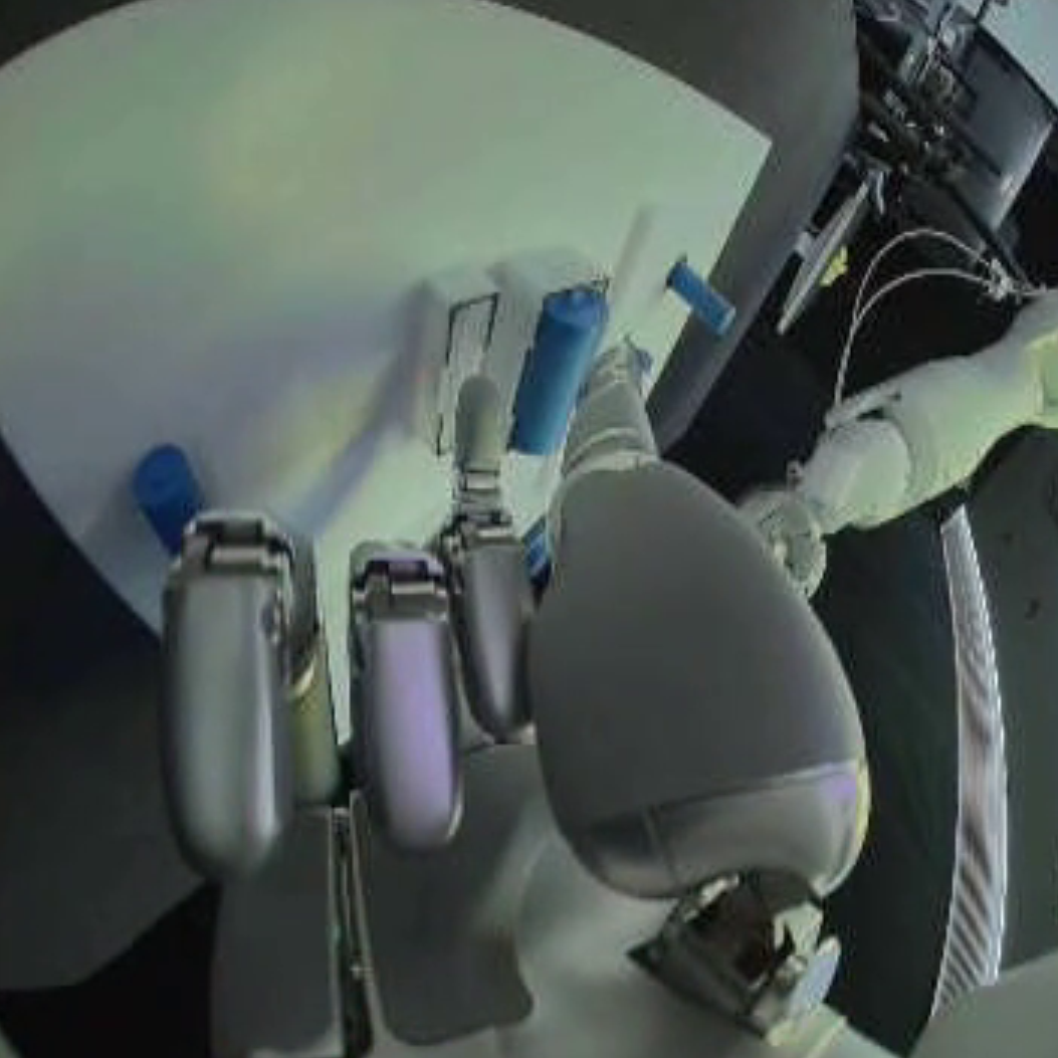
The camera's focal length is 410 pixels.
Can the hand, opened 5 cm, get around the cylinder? Yes.
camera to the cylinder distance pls 14.5 cm.
